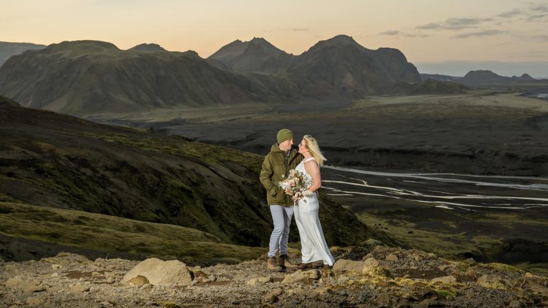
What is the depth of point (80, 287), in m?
11.430
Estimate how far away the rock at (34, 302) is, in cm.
1055.5
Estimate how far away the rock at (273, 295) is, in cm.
1089.8
